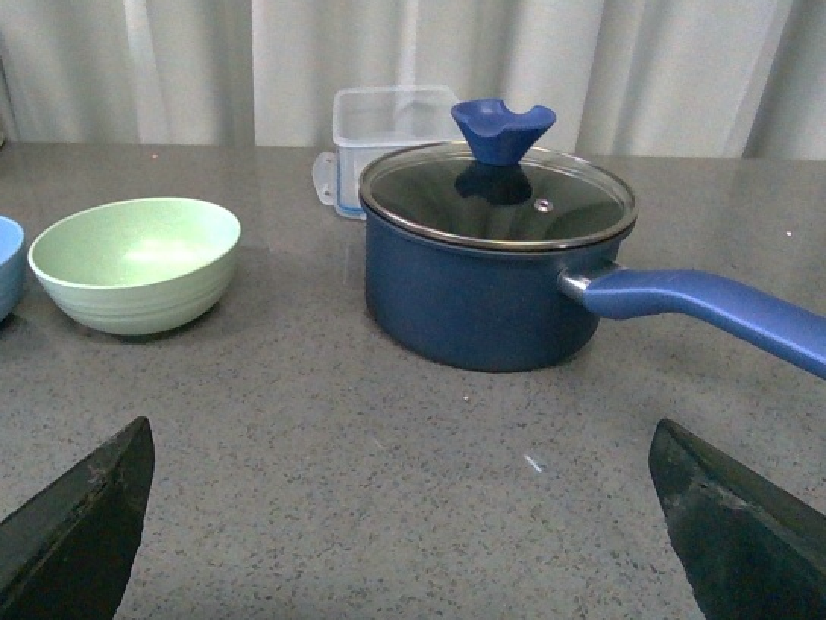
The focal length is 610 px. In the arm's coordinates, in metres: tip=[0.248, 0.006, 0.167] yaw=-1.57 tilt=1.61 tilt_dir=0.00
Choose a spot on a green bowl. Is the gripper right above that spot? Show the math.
Green bowl: at (135, 262)
Going straight down, the gripper lands: below the picture
Error right in the picture ≈ -0.169 m
Error up in the picture ≈ 0.335 m
Picture right, in the arm's axes = (cos(yaw), sin(yaw)) = (cos(-1.57), sin(-1.57)) = (0.001, -1.000)
Picture up, in the arm's axes = (-sin(yaw), cos(yaw)) = (1.000, 0.001)
Move = error right × picture right + error up × picture up = -0.169 × (0.001, -1.000) + 0.335 × (1.000, 0.001) = (0.335, 0.169) m
Goal = tip + move = (0.248, 0.006) + (0.335, 0.169) = (0.583, 0.175) m
Length of the move = √(0.335² + 0.169²) = 0.375 m
Lined up (within 0.02 m)? 0.375 ≥ 0.02, so no
